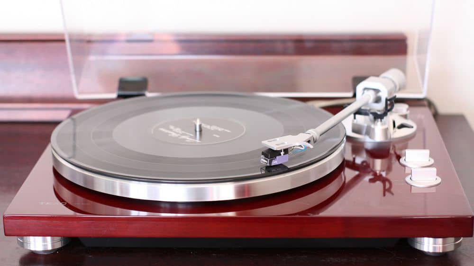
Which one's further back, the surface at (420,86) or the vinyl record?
The surface at (420,86) is further.
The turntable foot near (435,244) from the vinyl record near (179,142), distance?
Roughly 10.9 in.
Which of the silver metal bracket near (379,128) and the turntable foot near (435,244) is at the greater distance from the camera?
It's the silver metal bracket.
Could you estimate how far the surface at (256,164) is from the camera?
35.4 in or so.
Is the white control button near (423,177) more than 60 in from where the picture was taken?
Nope
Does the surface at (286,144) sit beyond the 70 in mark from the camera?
Nope
